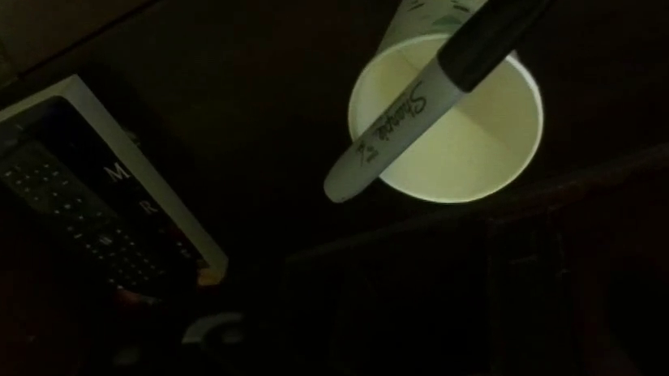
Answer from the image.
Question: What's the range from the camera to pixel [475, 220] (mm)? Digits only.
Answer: 430

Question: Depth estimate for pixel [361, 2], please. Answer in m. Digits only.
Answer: 0.353

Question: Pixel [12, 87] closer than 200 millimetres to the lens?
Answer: Nope.

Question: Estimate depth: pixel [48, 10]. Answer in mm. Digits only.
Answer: 392

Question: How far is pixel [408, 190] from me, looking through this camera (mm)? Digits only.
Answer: 292

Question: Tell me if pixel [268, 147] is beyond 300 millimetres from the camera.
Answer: Yep.

